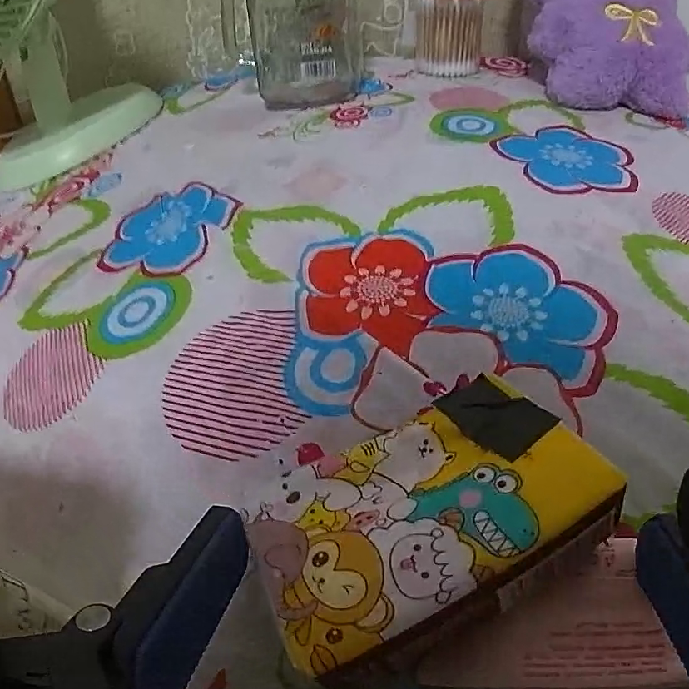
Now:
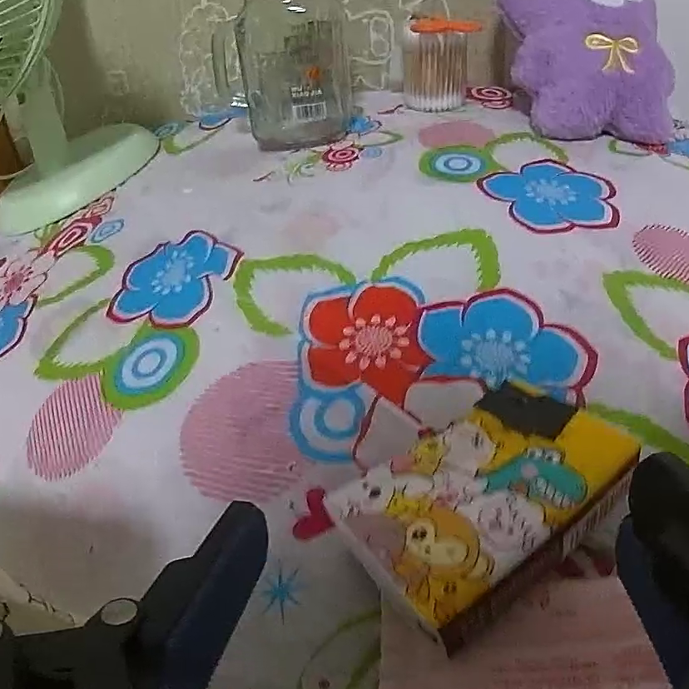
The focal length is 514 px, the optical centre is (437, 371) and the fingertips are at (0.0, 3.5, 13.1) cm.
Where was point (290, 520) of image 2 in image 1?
[279, 479]
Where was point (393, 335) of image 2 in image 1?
[398, 286]
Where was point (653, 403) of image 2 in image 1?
[677, 367]
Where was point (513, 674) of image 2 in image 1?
[525, 659]
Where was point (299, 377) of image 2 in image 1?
[296, 326]
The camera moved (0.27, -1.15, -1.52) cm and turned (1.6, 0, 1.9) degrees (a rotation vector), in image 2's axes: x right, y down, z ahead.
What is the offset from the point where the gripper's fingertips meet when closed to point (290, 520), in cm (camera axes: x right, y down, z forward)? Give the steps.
Same point in image 1: (279, 479)
Lens distortion: too large to triangulate
Estimated depth ≈ 15.2 cm
Right of the camera ≈ -4.6 cm
Down from the camera ≈ 4.7 cm
From the fingertips = (right, down, depth) − fingertips = (-4.6, 4.7, 15.2) − (0.0, 3.5, 13.1) = (-4.6, 1.2, 2.1) cm
Between the fingers? no
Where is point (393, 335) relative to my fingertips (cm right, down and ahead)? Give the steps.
Same point in image 1: (398, 286)
Lens distortion: small
Without the rotation = (398, 286) rotated by (-1.6, 0, -1.9) degrees = (396, 302)
Parallax in y = 302 − 335 = -33 px
Pixels from centre = 302 − 371 = -69 px
Depth = (focal length × move down − pixels from centre × move ahead) ÷ parallax = (514 × (-1.15) − (-69) × (-1.52)) ÷ (-33) = (-591.1 − 104.88) ÷ (-33) = -695.98 ÷ (-33) = 21.1 cm
Right of the camera = (x − centre x) × depth ÷ focal length = (393 − 437) × 21.1 ÷ 514 = -1.8 cm
Down from the camera = (y − centre y) × depth ÷ focal length = (335 − 371) × 21.1 ÷ 514 = -1.5 cm
From the fingertips = (right, down, depth) − fingertips = (-1.8, -1.5, 21.1) − (0.0, 3.5, 13.1) = (-1.8, -5.0, 8.0) cm
Between the fingers? no
